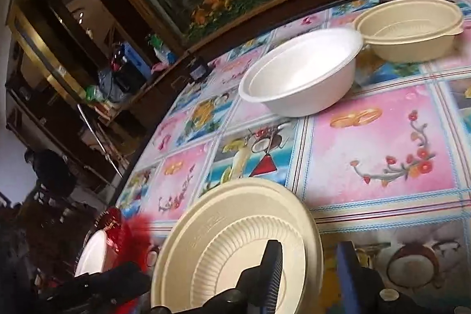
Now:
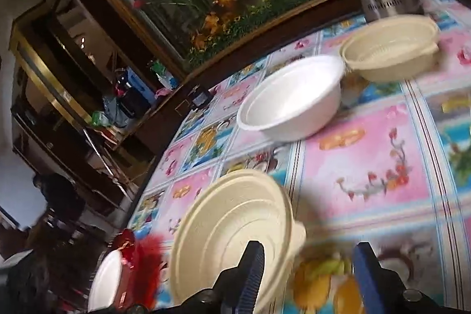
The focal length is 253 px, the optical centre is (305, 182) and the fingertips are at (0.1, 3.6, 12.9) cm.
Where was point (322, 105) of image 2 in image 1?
[334, 79]
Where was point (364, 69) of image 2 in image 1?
[382, 45]
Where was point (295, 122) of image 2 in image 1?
[303, 96]
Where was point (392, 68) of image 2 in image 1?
[413, 46]
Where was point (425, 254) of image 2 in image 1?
[451, 250]
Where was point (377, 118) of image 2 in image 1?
[395, 97]
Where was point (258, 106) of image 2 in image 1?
[262, 77]
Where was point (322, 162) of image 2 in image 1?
[333, 141]
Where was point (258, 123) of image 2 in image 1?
[262, 95]
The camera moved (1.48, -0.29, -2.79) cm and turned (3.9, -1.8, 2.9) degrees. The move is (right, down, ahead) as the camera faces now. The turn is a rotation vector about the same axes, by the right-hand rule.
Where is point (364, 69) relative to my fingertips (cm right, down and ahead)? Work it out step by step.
In image 1: (382, 45)
Lens distortion: too large to triangulate
Estimated depth ≈ 26.9 cm
Right of the camera ≈ 6.9 cm
Down from the camera ≈ -13.2 cm
From the fingertips = (right, down, depth) - fingertips = (6.9, -13.2, 26.9) - (0.1, 3.6, 12.9) = (6.8, -16.8, 14.0) cm
Between the fingers? no
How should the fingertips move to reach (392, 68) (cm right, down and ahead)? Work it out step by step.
In image 1: (413, 46)
Lens distortion: too large to triangulate
Estimated depth ≈ 26.0 cm
Right of the camera ≈ 10.1 cm
Down from the camera ≈ -13.2 cm
From the fingertips = (right, down, depth) - fingertips = (10.1, -13.2, 26.0) - (0.1, 3.6, 12.9) = (10.0, -16.8, 13.1) cm
Between the fingers? no
